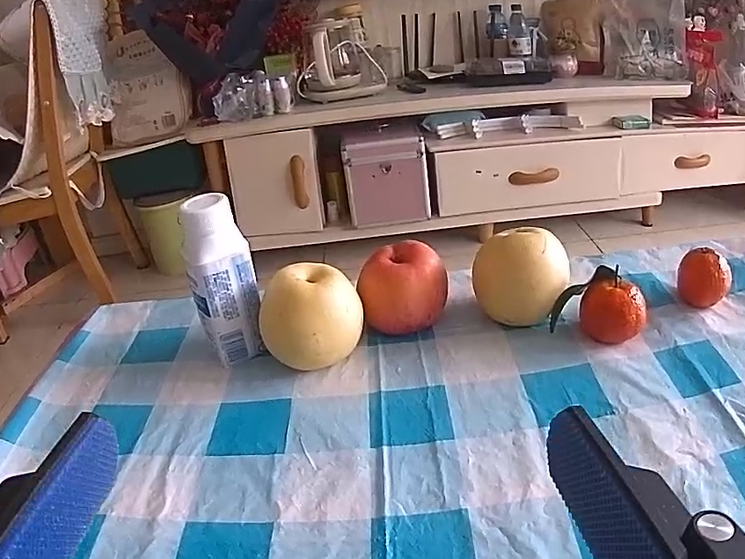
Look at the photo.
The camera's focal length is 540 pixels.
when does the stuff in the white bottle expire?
Can't tell, no expiry date is readable in the photo.
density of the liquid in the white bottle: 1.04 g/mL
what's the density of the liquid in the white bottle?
1.04 g/mL
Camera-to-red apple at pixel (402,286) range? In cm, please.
41.7
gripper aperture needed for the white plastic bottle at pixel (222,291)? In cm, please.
5.1
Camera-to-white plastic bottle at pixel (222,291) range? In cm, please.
40.5
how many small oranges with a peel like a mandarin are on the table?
two
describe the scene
A gripper faces a table with a blue and white checked cloth holding fruit and a white bottle, with a low cream cabinet and a wooden chair behind it.
